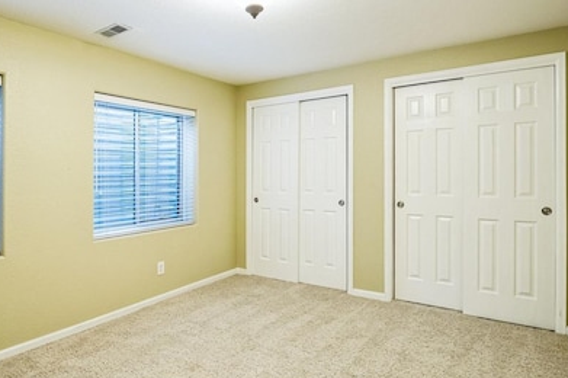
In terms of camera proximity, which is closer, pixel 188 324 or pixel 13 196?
pixel 13 196

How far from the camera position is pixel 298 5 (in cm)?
264

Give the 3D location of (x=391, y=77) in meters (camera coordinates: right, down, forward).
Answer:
(1.01, -1.08, 4.01)

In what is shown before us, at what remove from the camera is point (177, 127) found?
4.24 m

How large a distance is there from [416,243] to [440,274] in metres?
0.33

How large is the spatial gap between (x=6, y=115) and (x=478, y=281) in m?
3.96

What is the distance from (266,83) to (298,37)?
1531 millimetres

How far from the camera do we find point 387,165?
407 cm

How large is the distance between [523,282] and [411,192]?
1112mm

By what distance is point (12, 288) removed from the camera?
2.67 metres

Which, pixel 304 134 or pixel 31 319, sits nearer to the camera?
pixel 31 319

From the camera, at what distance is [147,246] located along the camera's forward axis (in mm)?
3760

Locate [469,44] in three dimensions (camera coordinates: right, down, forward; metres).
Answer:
(1.57, -1.25, 3.66)

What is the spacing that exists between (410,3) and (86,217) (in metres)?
2.87

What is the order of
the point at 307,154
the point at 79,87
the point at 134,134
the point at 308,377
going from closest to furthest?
the point at 308,377 < the point at 79,87 < the point at 134,134 < the point at 307,154

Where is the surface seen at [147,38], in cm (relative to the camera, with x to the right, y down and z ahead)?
(-112, -123, 314)

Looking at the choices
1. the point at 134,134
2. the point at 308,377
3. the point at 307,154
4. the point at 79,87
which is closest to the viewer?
the point at 308,377

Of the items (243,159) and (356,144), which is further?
(243,159)

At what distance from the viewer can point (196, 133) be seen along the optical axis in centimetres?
438

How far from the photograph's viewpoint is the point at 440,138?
12.7ft

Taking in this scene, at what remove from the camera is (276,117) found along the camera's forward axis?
4.75 m

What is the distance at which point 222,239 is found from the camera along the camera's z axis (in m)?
4.82

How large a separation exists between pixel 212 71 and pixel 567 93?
3.10m
